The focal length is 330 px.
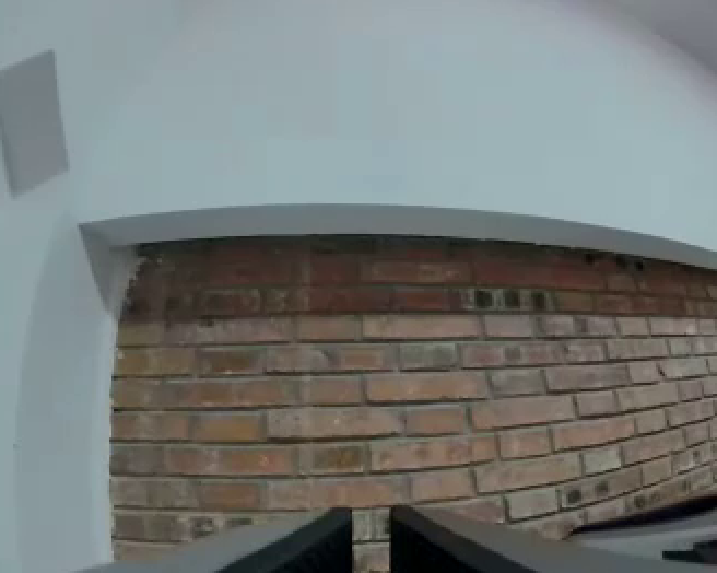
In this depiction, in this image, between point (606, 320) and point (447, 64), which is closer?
point (606, 320)

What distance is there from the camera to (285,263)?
64.5 centimetres

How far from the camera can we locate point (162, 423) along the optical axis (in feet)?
1.629

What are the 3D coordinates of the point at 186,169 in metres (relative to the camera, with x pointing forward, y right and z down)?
(0.535, -0.292, -0.208)

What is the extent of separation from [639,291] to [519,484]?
1.990 ft

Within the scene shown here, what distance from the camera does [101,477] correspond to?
0.429 m

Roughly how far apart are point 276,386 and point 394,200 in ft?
1.219

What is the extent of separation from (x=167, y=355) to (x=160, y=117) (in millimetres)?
466

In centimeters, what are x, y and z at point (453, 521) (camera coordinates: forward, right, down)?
(8.4, 3.0, 7.3)

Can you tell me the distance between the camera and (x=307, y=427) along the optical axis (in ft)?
1.690

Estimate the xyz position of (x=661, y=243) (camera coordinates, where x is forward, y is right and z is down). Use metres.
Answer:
(0.621, 0.710, -0.132)

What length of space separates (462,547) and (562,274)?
779mm

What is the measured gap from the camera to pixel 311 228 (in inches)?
23.53

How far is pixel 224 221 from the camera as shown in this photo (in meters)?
0.557

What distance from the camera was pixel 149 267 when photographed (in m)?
0.622

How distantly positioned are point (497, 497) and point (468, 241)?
522 mm

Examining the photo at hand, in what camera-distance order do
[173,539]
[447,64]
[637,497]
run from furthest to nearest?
[447,64] → [637,497] → [173,539]

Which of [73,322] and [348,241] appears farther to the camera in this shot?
[348,241]

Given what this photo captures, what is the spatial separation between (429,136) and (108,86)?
0.721 metres

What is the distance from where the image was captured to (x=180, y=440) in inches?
19.16

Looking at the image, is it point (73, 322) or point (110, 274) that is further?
point (110, 274)

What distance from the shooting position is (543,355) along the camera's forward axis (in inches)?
23.92

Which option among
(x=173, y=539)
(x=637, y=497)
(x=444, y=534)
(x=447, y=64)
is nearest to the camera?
(x=444, y=534)
